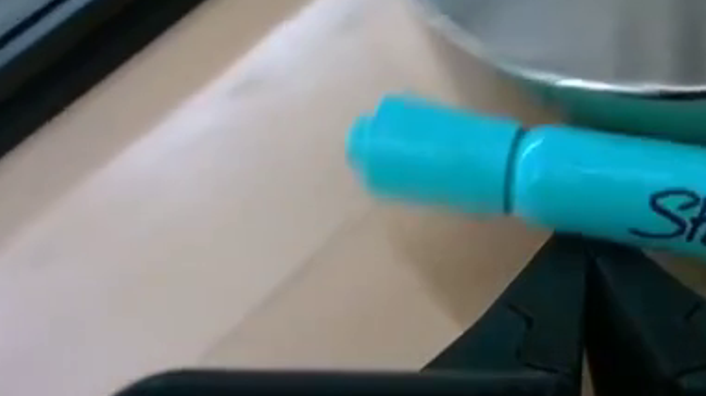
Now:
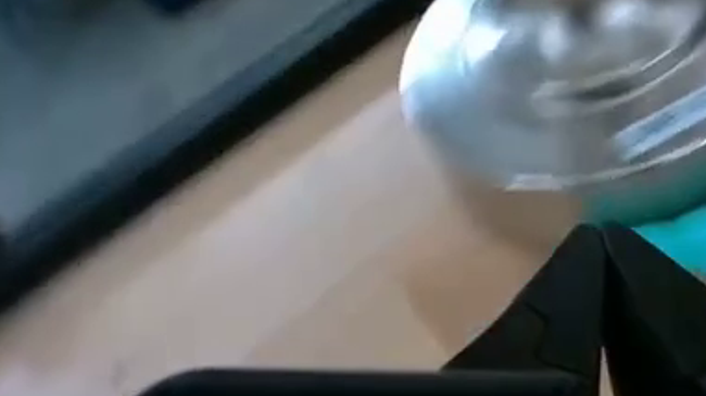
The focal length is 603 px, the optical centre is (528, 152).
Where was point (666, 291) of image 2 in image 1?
on the gripper
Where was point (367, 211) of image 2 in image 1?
[335, 141]
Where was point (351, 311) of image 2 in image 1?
[330, 293]
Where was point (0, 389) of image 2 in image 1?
out of view
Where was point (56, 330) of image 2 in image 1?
out of view
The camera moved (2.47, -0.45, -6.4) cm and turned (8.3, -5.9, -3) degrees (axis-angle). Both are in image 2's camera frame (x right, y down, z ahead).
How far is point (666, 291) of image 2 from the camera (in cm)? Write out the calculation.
In image 1: it moves with the camera, so can't triangulate
Estimated depth ≈ 8.0 cm
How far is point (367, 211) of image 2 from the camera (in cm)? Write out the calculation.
In image 1: (335, 141)
Lens distortion: small
Corrected for the turn = (335, 141) rotated by (-8.3, 5.9, 3) degrees = (399, 220)
Shift in x = 399 - 367 = 32 px
Pixels from centre = 399 - 528 = -129 px
Depth = (focal length × move right - pixels from centre × move ahead) / shift = (603 × 2.47 - (-129) × (-6.4)) / 32 = (1489.41 - 825.6) / 32 = 663.81 / 32 = 20.7 cm
